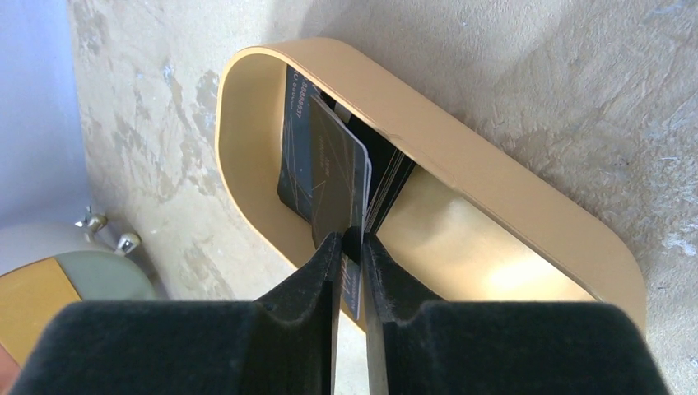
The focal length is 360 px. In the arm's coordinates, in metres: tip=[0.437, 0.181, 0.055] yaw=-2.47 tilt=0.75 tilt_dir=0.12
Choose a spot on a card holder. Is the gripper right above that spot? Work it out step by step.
Card holder: at (486, 234)
Spot straight below the gripper: (397, 205)
Gap right in the picture ~ 0.042 m
Gap up in the picture ~ -0.002 m
Picture right, in the arm's axes = (cos(yaw), sin(yaw)) = (cos(-2.47), sin(-2.47)) = (-0.783, -0.622)
Picture up, in the arm's axes = (-sin(yaw), cos(yaw)) = (0.622, -0.783)
Move = gap right * picture right + gap up * picture up = 0.042 * (-0.783, -0.622) + (-0.002) * (0.622, -0.783) = (-0.034, -0.025) m
Target = tip + move = (0.437, 0.181) + (-0.034, -0.025) = (0.403, 0.156) m
Length of the move = sqrt((-0.034)**2 + (-0.025)**2) = 0.042 m
Lined up (within 0.02 m)? 0.042 >= 0.02, so no
